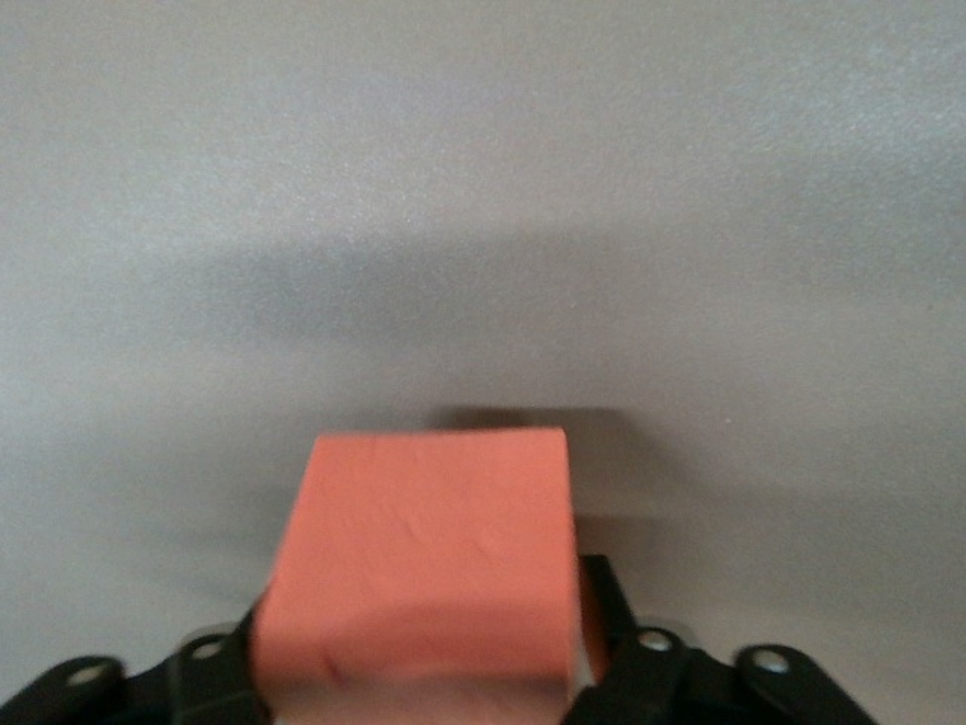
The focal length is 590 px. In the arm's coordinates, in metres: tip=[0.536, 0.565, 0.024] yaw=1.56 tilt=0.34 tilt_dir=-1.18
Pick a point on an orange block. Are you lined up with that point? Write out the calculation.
Orange block: pixel (423, 561)
Spot straight below the gripper: (480, 526)
Gap right in the picture ≈ 0.010 m (measured parallel to the ground, though from here the point appears left of the landing spot)
Gap up in the picture ≈ 0.029 m (measured parallel to the ground, though from here the point appears below the landing spot)
Picture right, in the arm's axes = (cos(yaw), sin(yaw)) = (cos(1.56), sin(1.56)) = (0.011, 1.000)
Picture up, in the arm's axes = (-sin(yaw), cos(yaw)) = (-1.000, 0.011)
Move = gap right * picture right + gap up * picture up = 0.010 * (0.011, 1.000) + 0.029 * (-1.000, 0.011) = (-0.029, 0.010) m
Target = tip + move = (0.536, 0.565) + (-0.029, 0.010) = (0.507, 0.575) m
Length of the move = sqrt((-0.029)^2 + 0.010^2) = 0.031 m
Lined up (within 0.02 m)? 0.031 >= 0.02, so no
